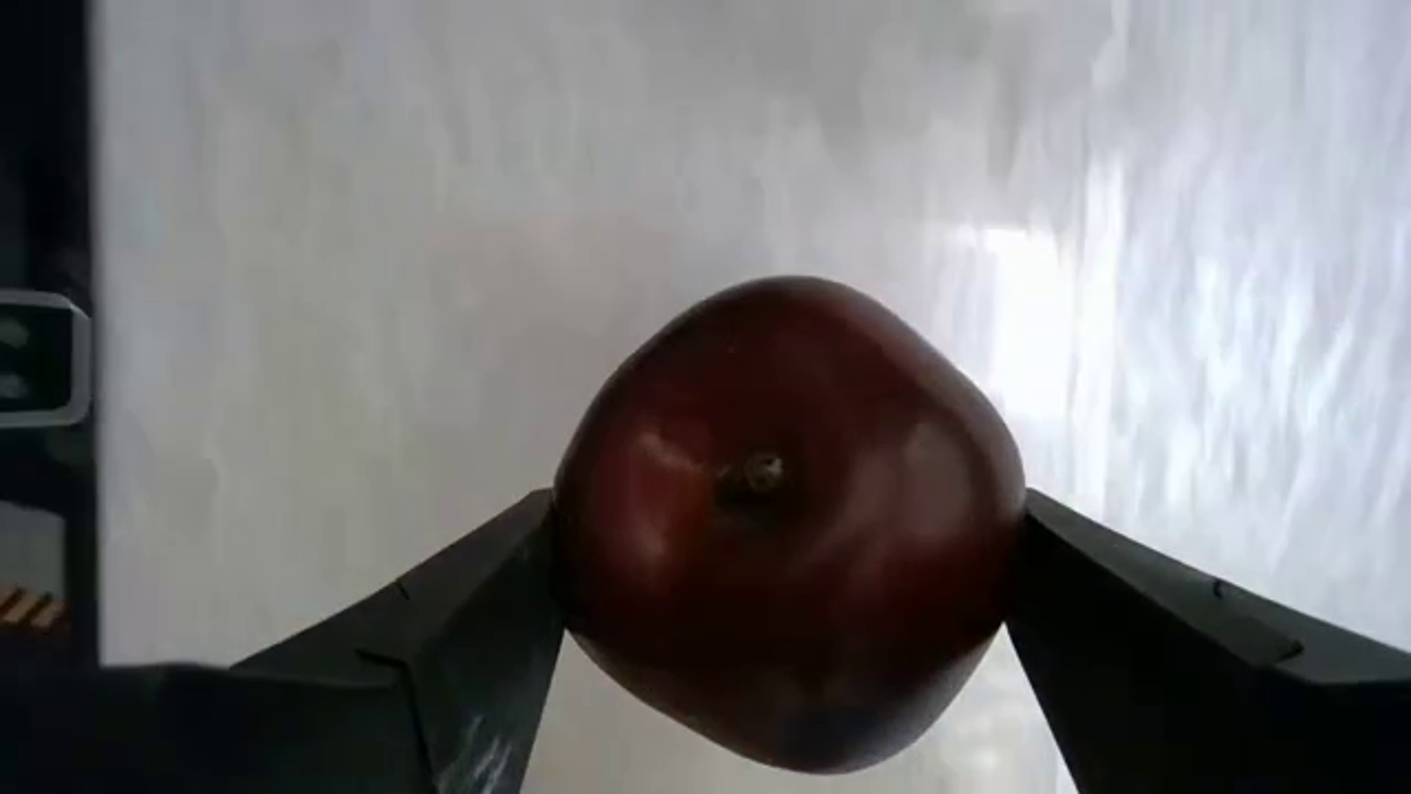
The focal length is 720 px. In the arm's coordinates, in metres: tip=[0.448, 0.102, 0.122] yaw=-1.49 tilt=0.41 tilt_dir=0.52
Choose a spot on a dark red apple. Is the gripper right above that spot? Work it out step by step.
Dark red apple: at (788, 523)
Spot straight below the gripper: (784, 527)
Gap right in the picture ≈ 0.003 m
Gap up in the picture ≈ 0.006 m
Picture right, in the arm's axes = (cos(yaw), sin(yaw)) = (cos(-1.49), sin(-1.49)) = (0.081, -0.997)
Picture up, in the arm's axes = (-sin(yaw), cos(yaw)) = (0.997, 0.081)
Move = gap right × picture right + gap up × picture up = 0.003 × (0.081, -0.997) + 0.006 × (0.997, 0.081) = (0.006, -0.003) m
New position = tip + move = (0.448, 0.102) + (0.006, -0.003) = (0.454, 0.099) m
Length of the move = √(0.006² + (-0.003)²) = 0.007 m
Lined up (within 0.02 m)? 0.007 < 0.02, so yes
